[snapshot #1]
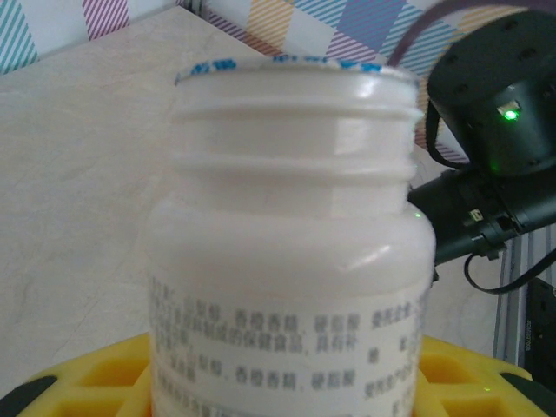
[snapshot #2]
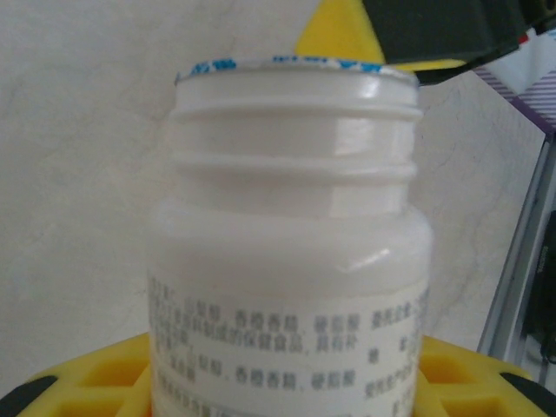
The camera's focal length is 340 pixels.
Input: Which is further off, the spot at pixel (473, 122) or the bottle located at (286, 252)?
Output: the spot at pixel (473, 122)
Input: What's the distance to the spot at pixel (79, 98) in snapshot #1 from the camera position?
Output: about 45.5cm
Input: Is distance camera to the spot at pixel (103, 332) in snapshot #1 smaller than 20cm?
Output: no
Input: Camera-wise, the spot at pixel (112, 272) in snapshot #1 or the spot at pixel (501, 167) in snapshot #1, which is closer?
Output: the spot at pixel (501, 167) in snapshot #1
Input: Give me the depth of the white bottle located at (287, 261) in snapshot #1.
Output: about 4.7cm
